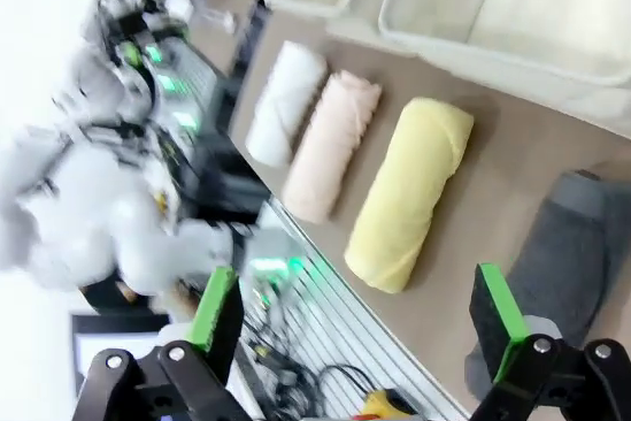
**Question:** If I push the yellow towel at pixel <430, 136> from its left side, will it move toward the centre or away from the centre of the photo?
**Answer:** Away from the centre

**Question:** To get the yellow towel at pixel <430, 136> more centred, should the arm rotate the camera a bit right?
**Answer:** Yes

